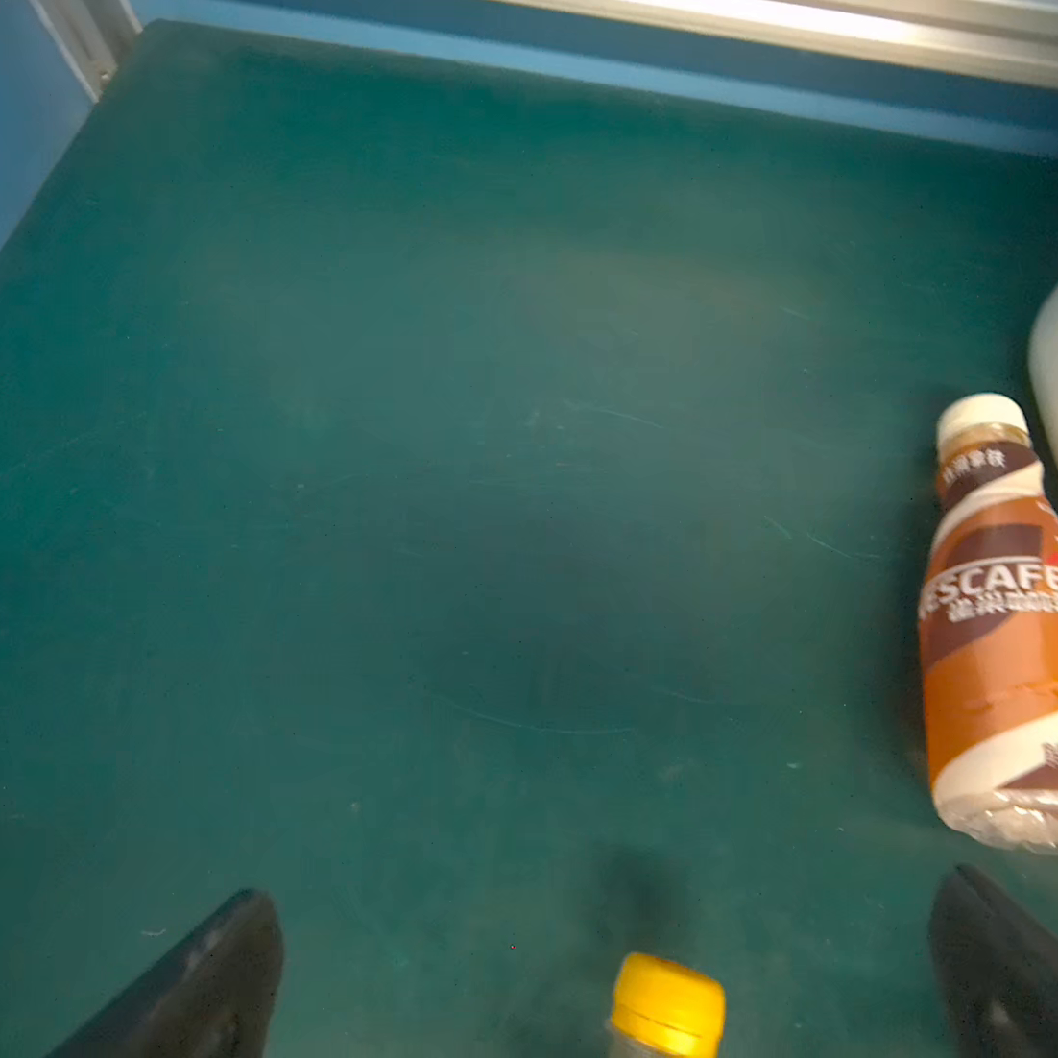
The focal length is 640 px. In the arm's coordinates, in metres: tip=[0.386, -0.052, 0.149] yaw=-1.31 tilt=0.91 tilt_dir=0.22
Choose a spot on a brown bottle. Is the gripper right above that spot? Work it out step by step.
Brown bottle: at (1026, 700)
Where the gripper would land: (562, 869)
Offset right in the image: about 0.134 m
Offset up in the image: about 0.042 m
Image right, in the arm's axes = (cos(yaw), sin(yaw)) = (cos(-1.31), sin(-1.31)) = (0.258, -0.966)
Image up, in the arm's axes = (-sin(yaw), cos(yaw)) = (0.966, 0.258)
Move = offset right * image right + offset up * image up = 0.134 * (0.258, -0.966) + 0.042 * (0.966, 0.258) = (0.075, -0.119) m
Target = tip + move = (0.386, -0.052) + (0.075, -0.119) = (0.461, -0.171) m
Length of the move = sqrt(0.075^2 + (-0.119)^2) = 0.141 m
Lined up (within 0.02 m)? 0.141 >= 0.02, so no
